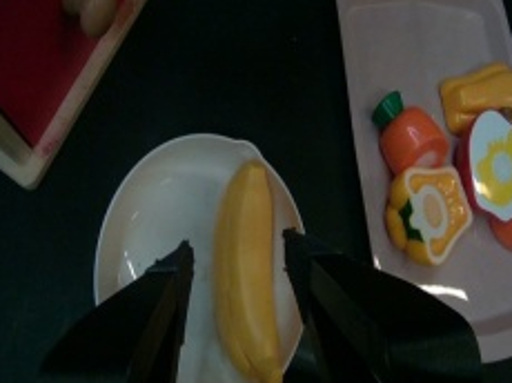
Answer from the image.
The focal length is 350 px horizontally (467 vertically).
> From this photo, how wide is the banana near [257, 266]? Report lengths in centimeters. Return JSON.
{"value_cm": 3.3}
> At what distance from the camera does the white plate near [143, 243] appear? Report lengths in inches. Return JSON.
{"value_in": 8.4}
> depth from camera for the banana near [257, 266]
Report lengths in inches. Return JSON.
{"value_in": 7.8}
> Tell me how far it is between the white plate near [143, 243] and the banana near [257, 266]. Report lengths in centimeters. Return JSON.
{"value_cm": 7.1}
